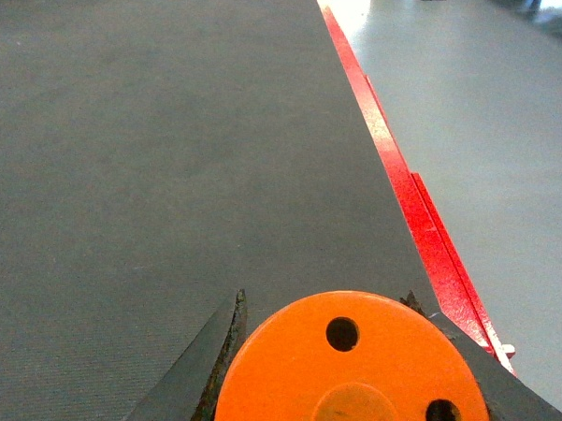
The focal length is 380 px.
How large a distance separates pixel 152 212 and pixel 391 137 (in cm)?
31.5

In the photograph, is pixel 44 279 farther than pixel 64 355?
Yes

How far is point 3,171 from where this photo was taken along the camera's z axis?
46.4 centimetres

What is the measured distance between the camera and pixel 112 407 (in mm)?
258

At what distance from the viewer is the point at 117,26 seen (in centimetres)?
84.7

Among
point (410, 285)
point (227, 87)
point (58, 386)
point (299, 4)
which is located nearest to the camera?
point (58, 386)

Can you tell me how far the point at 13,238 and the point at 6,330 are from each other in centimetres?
11.4

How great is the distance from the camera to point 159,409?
0.207ft

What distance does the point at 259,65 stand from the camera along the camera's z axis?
679 mm

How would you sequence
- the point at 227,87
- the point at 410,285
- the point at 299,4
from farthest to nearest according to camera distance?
1. the point at 299,4
2. the point at 227,87
3. the point at 410,285

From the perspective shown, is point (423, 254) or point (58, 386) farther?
point (423, 254)

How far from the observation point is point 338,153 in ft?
1.549

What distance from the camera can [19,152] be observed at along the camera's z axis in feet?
1.616

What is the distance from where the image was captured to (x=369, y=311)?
0.218 ft

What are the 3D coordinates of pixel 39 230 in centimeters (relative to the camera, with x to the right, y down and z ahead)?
(-24.8, 2.1, 38.6)

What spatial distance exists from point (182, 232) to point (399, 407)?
0.337 meters

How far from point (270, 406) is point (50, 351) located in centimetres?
30.0

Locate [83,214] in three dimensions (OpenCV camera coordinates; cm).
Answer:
(-21.1, 0.5, 40.1)

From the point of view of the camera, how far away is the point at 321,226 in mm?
378

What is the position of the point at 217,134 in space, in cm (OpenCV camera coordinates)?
(-8.7, -10.4, 51.3)

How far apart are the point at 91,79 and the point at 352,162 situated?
0.484 meters

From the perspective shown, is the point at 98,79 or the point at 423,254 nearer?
the point at 423,254

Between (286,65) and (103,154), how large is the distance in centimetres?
36.0
